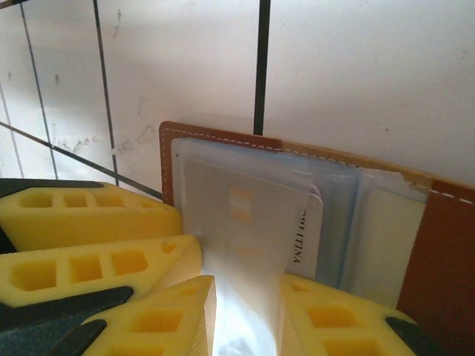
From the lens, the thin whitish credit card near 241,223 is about 94 mm away.
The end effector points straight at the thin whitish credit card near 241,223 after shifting 1 mm left and 18 mm up.
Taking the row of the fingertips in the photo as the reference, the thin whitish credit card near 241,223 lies above it.
